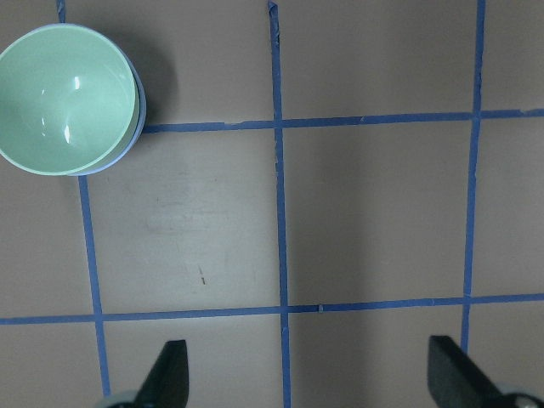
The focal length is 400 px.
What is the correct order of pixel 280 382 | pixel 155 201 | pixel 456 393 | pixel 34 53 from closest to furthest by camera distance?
pixel 456 393, pixel 34 53, pixel 155 201, pixel 280 382

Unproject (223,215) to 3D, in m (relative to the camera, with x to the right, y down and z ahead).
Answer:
(-0.067, 0.016, 0.484)

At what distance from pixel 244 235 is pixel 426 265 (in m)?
0.235

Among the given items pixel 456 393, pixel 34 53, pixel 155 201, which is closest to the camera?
pixel 456 393

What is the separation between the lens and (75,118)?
0.452 m

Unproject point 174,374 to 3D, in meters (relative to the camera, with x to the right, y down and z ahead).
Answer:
(-0.032, 0.053, 0.123)

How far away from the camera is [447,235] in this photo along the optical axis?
1.645 ft

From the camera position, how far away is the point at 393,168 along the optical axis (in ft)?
1.576

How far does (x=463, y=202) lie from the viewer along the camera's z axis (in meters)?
0.492

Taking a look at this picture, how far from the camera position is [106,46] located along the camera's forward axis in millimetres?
397

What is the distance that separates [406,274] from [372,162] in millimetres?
154

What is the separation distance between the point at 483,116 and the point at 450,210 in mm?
117

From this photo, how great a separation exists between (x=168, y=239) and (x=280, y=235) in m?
0.137

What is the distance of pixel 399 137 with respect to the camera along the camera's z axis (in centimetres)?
47.2

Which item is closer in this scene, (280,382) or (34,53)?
(34,53)

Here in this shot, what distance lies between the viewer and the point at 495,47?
1.464 feet

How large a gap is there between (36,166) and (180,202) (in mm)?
154

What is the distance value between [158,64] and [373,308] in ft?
1.302

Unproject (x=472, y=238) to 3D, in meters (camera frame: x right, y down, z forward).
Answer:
(0.245, 0.045, 0.503)

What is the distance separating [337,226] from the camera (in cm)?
49.4

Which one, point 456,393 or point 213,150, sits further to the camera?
point 213,150

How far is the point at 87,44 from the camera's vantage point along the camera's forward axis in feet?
1.322

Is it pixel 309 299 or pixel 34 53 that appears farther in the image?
pixel 309 299
